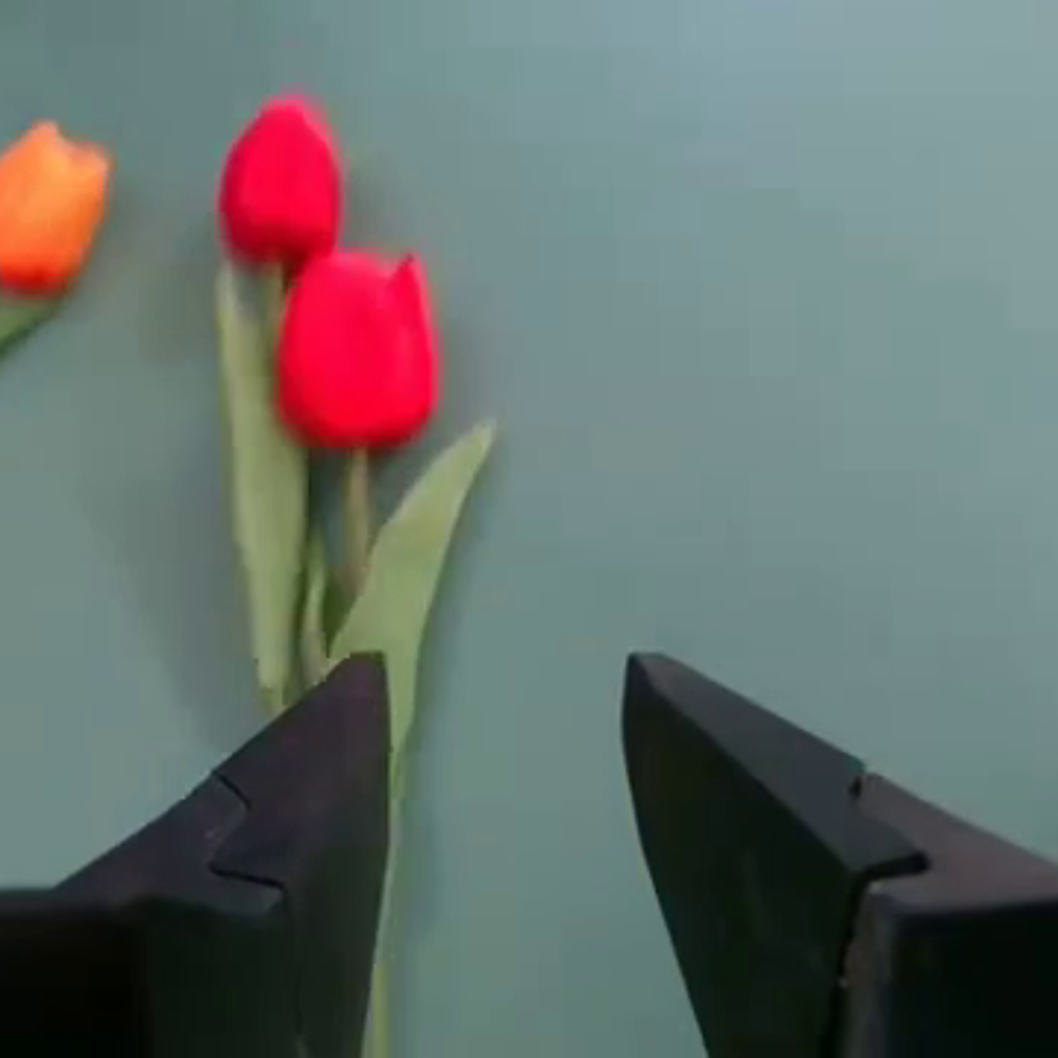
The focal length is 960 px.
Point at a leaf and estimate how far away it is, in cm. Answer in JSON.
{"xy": [265, 459], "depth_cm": 21.4}
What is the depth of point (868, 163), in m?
0.22
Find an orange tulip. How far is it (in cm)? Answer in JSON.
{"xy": [30, 210], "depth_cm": 25.5}
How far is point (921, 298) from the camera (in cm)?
20.5
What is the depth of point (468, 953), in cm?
17.2
